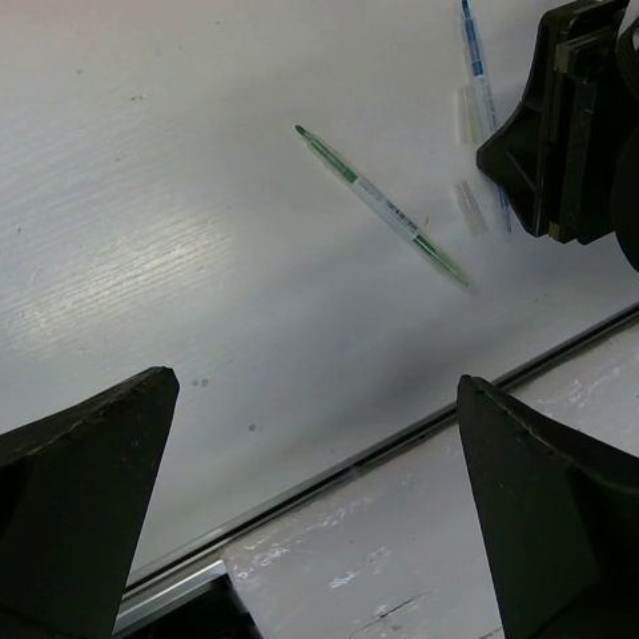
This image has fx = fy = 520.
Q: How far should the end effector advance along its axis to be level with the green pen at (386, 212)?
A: 16.4 cm
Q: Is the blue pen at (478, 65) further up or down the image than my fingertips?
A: up
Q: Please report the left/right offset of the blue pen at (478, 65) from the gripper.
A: right: 9.0 cm
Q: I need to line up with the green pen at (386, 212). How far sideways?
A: right: 3.5 cm
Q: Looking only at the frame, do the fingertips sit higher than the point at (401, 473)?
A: yes
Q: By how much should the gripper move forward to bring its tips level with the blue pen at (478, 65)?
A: 23.5 cm
